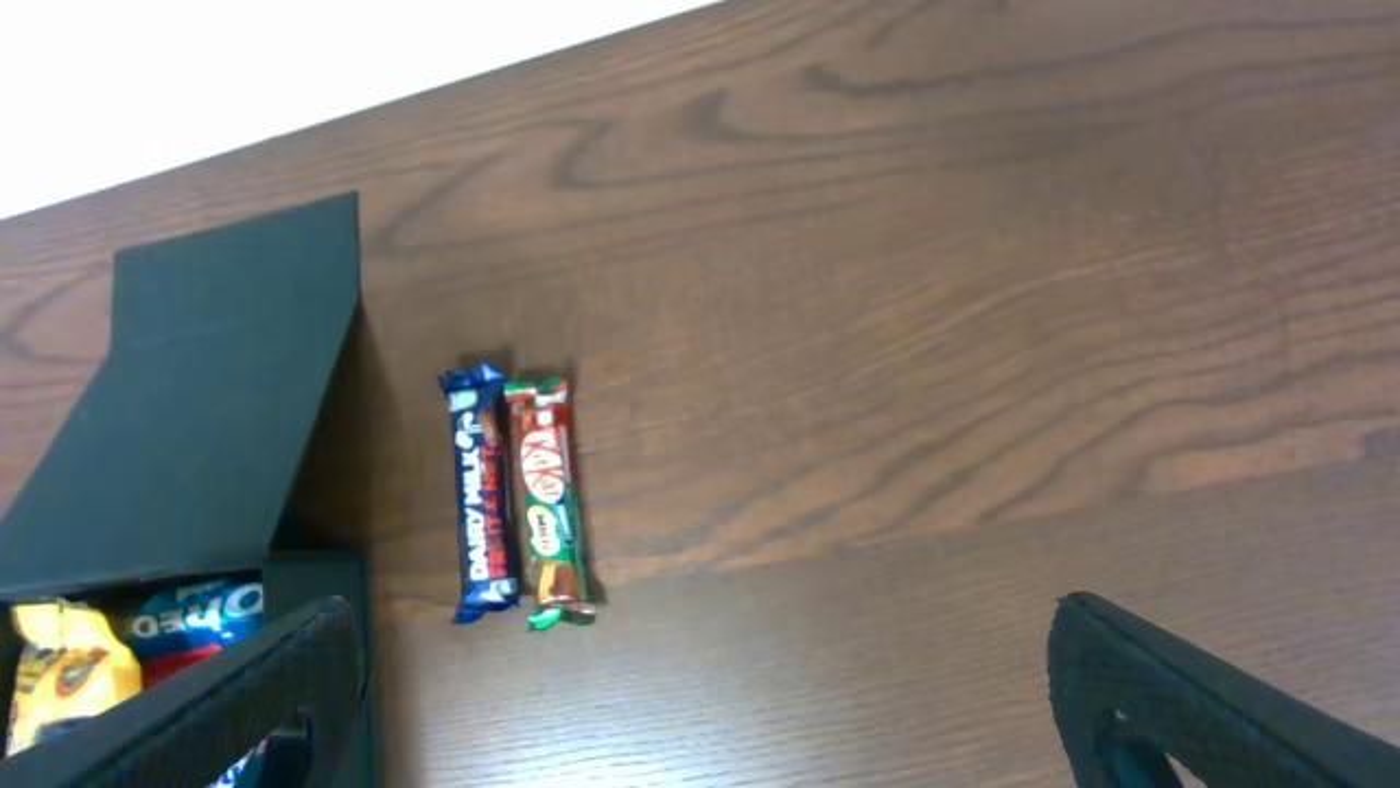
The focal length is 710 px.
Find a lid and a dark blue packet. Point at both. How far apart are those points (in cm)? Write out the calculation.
Lid: at (154, 495), depth ≈ 40.1 cm
Dark blue packet: at (473, 386), depth ≈ 42.0 cm
Offset across the image ≈ 18.8 cm
Depth offset = 42.0 - 40.1 = 1.9 cm
Total distance = √(offset across the image² + depth offset²) = √(18.8² + 1.9²) = 18.9 cm
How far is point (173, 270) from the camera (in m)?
0.503
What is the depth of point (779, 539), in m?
0.385
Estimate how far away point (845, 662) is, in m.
0.367
